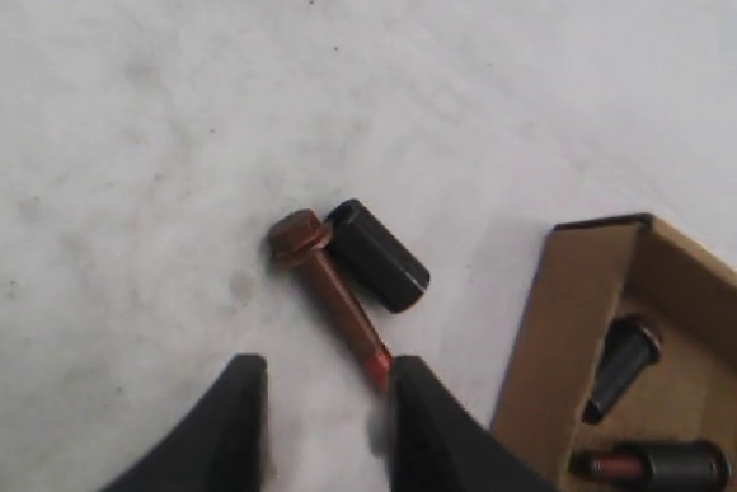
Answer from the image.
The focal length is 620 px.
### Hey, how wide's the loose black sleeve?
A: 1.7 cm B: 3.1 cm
A

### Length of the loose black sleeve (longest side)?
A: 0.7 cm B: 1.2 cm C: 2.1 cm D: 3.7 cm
D

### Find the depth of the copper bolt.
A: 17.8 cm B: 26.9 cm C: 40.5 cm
A

